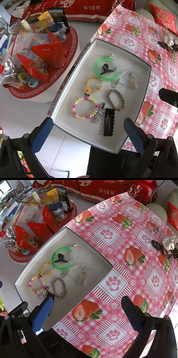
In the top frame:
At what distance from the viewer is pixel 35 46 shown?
0.31 m

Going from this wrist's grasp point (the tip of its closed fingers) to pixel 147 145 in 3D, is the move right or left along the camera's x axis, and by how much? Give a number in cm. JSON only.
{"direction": "right", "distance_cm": 5.5}

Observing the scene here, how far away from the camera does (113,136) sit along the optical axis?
0.21 meters

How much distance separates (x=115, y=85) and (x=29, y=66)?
383 millimetres

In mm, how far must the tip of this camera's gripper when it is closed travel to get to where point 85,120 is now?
106

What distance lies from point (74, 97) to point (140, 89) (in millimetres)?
209

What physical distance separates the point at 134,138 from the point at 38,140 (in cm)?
10.1

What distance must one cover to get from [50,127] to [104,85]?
18.6 cm

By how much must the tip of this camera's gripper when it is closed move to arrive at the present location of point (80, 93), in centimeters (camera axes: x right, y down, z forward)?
(-2.2, -2.7, 11.3)

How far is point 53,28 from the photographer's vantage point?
0.41 metres

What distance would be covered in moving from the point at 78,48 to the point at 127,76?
1.395 feet

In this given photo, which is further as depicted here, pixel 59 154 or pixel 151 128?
pixel 59 154

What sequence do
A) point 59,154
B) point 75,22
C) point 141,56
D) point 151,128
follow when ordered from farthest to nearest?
point 75,22
point 59,154
point 141,56
point 151,128

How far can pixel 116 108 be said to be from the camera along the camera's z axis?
22.5cm

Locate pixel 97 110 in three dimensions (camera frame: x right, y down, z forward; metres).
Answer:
(0.024, 0.058, 0.224)

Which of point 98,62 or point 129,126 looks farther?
point 98,62

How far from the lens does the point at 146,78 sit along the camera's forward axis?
0.737 feet

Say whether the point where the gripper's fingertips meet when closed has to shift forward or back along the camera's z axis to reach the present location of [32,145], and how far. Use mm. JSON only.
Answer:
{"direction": "back", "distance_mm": 78}

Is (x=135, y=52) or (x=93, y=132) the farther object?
(x=135, y=52)

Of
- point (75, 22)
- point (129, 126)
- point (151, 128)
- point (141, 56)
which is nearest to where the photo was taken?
point (129, 126)

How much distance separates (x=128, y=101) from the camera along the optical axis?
0.754 ft

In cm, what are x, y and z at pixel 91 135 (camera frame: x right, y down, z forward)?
(0.7, 13.3, 21.4)

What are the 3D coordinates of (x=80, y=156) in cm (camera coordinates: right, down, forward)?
(-9.2, 71.5, 68.6)

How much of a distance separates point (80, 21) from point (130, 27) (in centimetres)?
108.3

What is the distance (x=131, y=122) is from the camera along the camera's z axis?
8.9 centimetres

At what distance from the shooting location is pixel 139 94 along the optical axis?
232mm

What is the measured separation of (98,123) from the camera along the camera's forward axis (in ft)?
0.72
